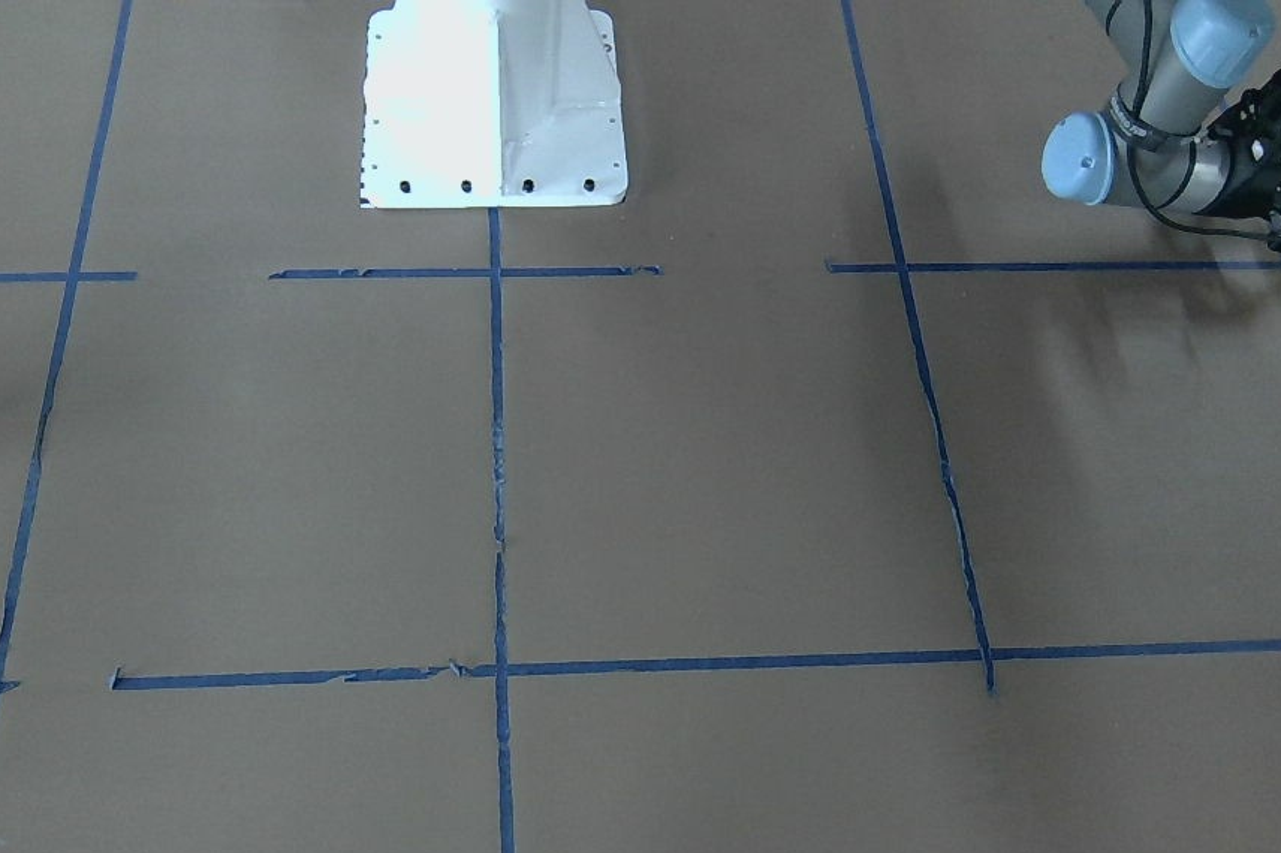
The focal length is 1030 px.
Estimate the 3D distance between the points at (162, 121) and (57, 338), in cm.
27.9
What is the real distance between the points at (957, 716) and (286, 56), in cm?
94.2
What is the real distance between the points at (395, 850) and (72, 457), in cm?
44.4
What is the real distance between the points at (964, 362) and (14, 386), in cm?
87.3
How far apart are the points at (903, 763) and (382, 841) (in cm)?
41.0
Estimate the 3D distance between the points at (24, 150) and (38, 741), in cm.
60.7
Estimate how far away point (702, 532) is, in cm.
89.5
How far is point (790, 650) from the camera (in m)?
0.850
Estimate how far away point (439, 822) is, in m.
0.784
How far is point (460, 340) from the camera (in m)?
0.964
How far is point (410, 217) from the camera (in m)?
1.018
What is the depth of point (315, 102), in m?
1.073
